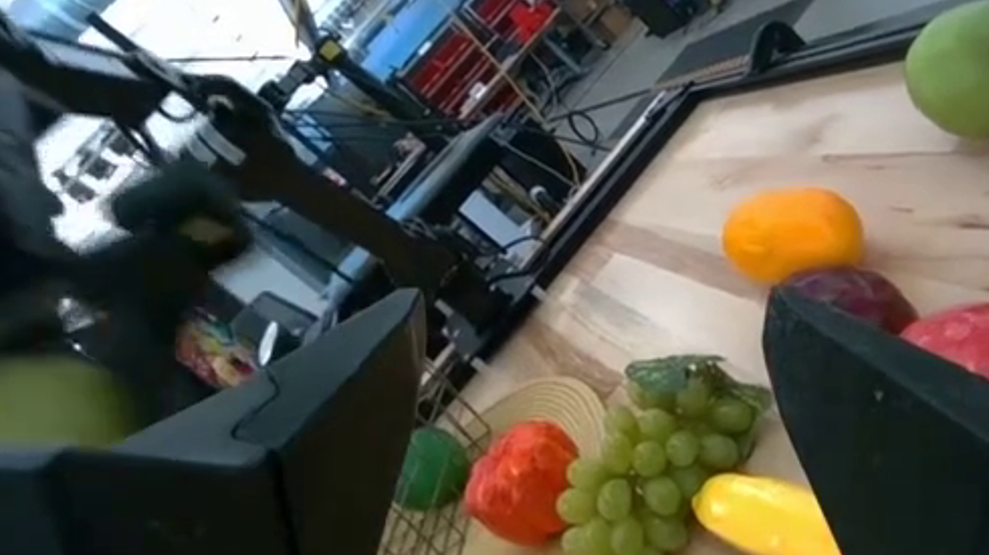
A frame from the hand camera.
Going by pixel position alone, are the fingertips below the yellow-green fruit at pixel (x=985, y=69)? Yes.
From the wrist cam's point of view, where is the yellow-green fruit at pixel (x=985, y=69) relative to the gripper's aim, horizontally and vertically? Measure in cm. Right 21.5 cm / up 0.5 cm.
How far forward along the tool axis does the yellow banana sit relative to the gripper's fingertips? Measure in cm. 10.8 cm.
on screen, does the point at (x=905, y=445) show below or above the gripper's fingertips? Below.
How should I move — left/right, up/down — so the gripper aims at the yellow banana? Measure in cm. Right 8.0 cm / down 15.4 cm.
